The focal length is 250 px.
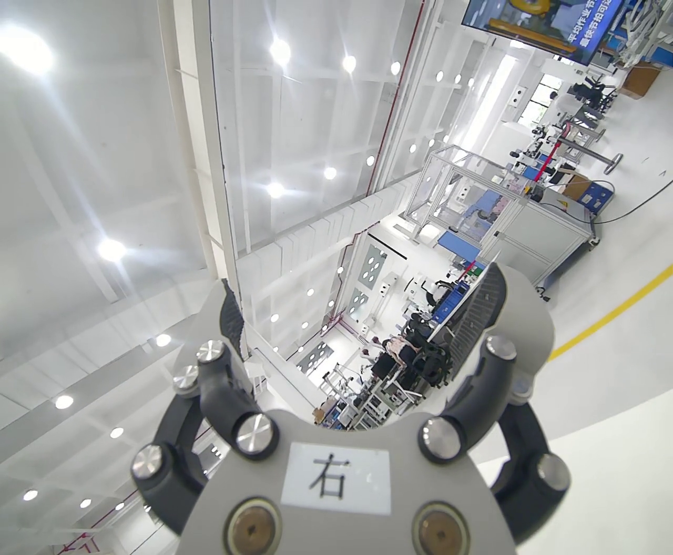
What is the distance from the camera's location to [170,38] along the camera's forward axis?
1803mm

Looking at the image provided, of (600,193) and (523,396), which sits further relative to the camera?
(600,193)

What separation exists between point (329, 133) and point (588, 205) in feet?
11.104

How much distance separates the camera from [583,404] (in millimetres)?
1265

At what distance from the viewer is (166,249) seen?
3031mm

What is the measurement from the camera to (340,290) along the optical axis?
21.016ft

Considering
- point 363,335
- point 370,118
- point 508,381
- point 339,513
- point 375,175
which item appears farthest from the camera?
point 363,335

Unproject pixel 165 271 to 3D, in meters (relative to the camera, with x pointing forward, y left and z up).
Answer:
(3.156, 2.238, -0.120)

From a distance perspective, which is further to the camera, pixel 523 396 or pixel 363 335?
pixel 363 335

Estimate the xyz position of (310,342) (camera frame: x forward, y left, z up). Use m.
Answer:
(6.309, 0.691, -2.019)

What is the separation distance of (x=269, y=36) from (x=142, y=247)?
8.682 ft

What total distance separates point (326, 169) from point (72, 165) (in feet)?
10.005

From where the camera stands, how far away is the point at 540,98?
15.704ft

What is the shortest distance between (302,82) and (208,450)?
7.166m

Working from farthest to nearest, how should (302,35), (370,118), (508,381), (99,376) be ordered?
(370,118) > (99,376) > (302,35) > (508,381)

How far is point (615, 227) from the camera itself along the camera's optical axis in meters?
1.989

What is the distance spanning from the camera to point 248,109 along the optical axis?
8.775 ft

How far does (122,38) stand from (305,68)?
1.795 meters

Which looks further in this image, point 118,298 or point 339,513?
point 118,298

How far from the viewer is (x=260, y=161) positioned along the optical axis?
123.67 inches

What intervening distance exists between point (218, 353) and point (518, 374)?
94 millimetres

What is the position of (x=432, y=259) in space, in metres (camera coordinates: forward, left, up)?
(5.473, -2.048, 0.068)

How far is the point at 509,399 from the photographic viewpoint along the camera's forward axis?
0.071m
